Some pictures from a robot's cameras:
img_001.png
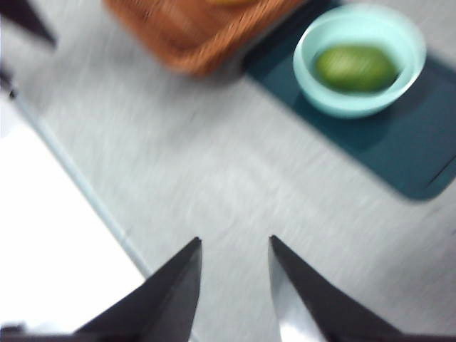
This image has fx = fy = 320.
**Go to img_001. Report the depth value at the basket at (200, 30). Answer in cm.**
44 centimeters

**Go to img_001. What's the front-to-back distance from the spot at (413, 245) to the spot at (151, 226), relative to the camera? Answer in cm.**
5 centimeters

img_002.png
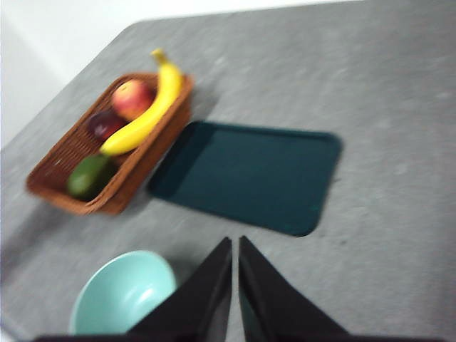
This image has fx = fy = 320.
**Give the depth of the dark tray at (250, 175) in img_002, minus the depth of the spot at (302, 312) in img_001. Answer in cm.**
37 centimeters

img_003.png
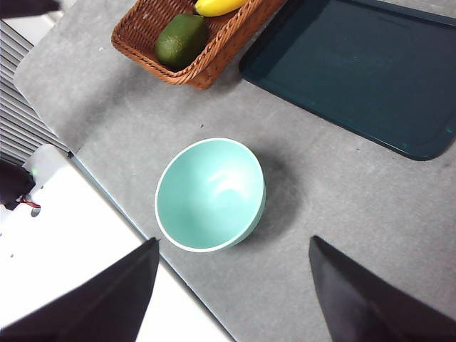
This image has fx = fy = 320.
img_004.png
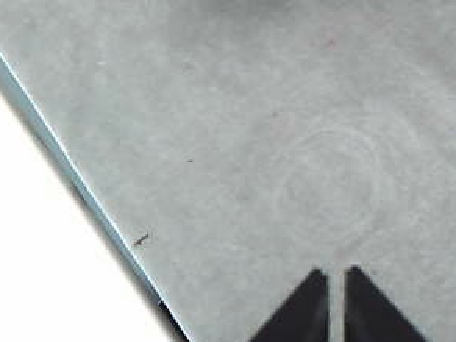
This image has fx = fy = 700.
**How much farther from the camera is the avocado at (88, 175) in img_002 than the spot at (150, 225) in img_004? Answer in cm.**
11 centimeters

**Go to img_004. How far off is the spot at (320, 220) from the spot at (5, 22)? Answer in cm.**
23 centimeters

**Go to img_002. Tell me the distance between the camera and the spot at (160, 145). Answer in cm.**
53 centimeters

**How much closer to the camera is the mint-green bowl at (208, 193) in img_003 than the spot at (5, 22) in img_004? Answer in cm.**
6 centimeters

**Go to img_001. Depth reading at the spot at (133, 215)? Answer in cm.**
36 centimeters

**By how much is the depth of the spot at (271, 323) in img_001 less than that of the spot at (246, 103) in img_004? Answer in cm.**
7 centimeters

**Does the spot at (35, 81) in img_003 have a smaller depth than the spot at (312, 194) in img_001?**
no

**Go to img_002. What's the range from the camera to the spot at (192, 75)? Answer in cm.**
67 centimeters

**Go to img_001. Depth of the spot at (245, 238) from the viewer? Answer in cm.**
33 centimeters

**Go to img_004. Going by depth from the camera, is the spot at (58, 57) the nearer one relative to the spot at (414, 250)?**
no

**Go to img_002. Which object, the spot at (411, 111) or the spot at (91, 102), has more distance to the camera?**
the spot at (91, 102)

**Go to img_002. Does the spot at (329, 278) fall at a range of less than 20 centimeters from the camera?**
no

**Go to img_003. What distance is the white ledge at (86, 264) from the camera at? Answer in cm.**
41 centimeters

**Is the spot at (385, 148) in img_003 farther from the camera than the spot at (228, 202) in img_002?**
no

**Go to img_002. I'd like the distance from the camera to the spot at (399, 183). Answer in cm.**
37 centimeters

